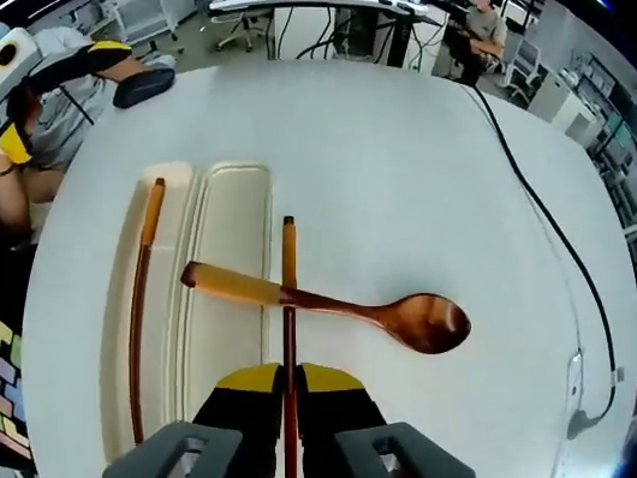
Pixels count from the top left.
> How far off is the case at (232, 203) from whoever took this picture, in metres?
About 0.179 m from the camera.
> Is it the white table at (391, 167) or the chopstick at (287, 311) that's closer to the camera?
Pretty sure it's the chopstick.
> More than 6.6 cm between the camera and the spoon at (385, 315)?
Yes.
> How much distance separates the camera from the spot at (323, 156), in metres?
It's 0.208 m away.
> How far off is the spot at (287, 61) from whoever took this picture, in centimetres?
It's about 29.4 cm away.
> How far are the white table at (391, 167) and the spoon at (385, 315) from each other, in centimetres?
Around 12.8 cm, point to point.
